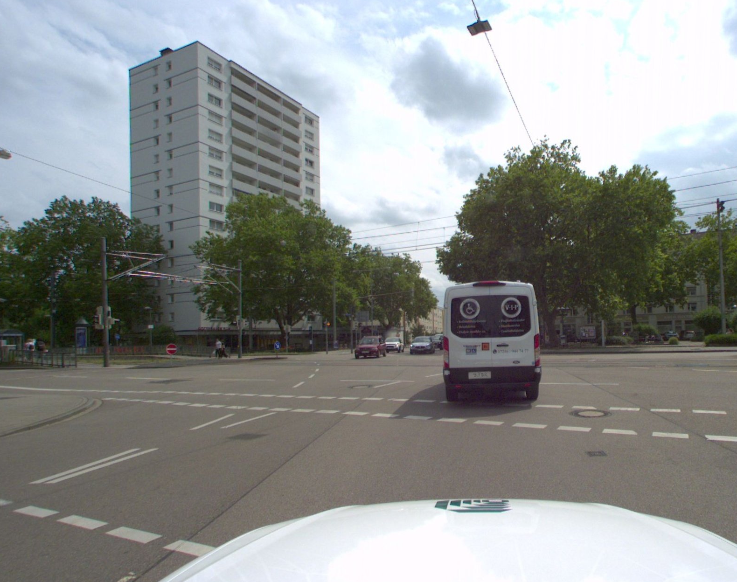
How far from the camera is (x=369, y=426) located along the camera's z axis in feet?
24.7

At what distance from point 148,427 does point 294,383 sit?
686cm

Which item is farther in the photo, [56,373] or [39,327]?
[39,327]

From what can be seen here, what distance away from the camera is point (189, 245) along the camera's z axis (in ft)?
247

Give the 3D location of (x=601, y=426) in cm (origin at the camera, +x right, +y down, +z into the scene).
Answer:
(353, 202, 617)

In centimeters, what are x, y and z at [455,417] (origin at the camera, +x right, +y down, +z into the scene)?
(158, 222, 777)

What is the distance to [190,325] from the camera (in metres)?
74.3

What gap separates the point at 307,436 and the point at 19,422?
719cm

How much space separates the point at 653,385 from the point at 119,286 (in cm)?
7433

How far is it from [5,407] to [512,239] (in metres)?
41.3

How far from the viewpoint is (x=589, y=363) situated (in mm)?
17315

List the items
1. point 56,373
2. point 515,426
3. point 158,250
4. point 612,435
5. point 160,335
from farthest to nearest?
point 158,250 > point 160,335 > point 56,373 > point 515,426 > point 612,435

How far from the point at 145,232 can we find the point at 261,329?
21.3 metres

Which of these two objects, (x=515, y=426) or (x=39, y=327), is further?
(x=39, y=327)

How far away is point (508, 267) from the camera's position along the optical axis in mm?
36721

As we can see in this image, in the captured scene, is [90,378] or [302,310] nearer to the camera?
[90,378]

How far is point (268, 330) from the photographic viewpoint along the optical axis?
83.1 meters

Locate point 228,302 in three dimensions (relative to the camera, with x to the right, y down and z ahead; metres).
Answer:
(-15.99, 1.66, 59.53)

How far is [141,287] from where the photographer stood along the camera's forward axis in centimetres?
7710

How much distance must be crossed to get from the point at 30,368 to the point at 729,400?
1574 inches

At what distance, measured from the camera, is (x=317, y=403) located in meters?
10.8

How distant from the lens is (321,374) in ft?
63.0

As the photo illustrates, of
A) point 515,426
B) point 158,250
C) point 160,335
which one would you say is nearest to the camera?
point 515,426
